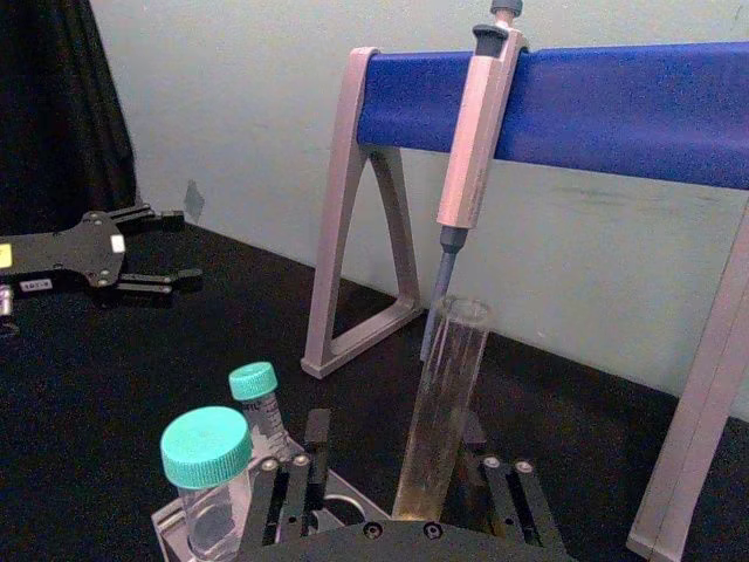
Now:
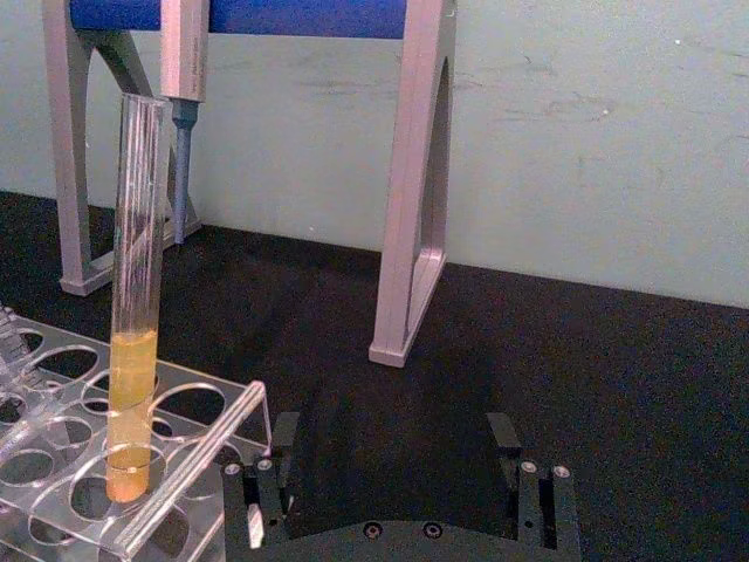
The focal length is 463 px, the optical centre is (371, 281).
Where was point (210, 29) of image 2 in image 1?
[494, 156]
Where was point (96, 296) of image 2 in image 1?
[329, 379]
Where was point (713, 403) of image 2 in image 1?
out of view
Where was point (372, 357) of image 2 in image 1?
[631, 547]
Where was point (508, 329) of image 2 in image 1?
out of view
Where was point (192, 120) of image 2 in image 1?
[460, 245]
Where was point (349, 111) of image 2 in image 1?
[612, 223]
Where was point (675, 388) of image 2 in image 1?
out of view
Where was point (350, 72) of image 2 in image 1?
[622, 182]
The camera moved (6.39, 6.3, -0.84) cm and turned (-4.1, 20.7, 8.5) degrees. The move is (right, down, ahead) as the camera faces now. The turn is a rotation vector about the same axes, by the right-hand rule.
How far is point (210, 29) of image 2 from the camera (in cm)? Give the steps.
In image 1: (494, 156)
Lens distortion: small
Corrected for the turn = (494, 156) rotated by (4.1, -20.7, -8.5) degrees = (303, 118)
Shift in x = 303 - 210 = 93 px
Pixels from centre = 303 - 371 = -68 px
Depth = (focal length * move right - pixels from centre * move ahead) / shift = (463 * 6.39 - (-68) * (-0.84)) / 93 = (2958.57 - 57.12) / 93 = 2901.45 / 93 = 31.2 cm
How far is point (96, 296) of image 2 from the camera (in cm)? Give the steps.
In image 1: (329, 379)
Lens distortion: small
Corrected for the turn = (329, 379) rotated by (4.1, -20.7, -8.5) degrees = (164, 371)
Shift in y = 371 - 296 = 75 px
Pixels from centre = 371 - 281 = 90 px
Depth = (focal length * move down - pixels from centre * move ahead) / shift = (463 * 6.3 - 90 * (-0.84)) / 75 = (2916.9 - (-75.6)) / 75 = 2992.5 / 75 = 39.9 cm
